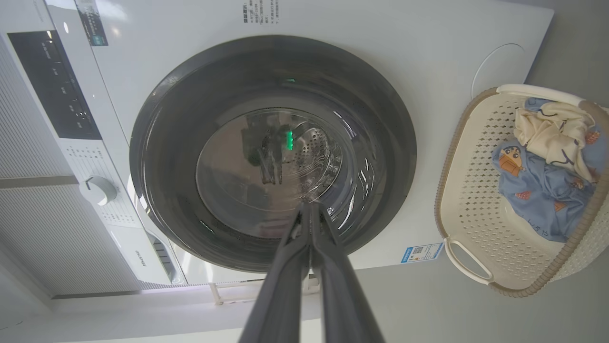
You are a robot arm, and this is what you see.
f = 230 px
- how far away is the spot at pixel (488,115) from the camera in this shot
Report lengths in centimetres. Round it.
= 40
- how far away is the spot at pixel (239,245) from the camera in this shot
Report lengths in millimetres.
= 505
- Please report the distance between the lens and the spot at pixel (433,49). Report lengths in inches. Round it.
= 14
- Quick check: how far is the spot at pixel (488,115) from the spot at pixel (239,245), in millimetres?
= 536
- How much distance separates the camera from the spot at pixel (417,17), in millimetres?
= 320
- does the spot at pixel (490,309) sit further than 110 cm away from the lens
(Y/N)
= N
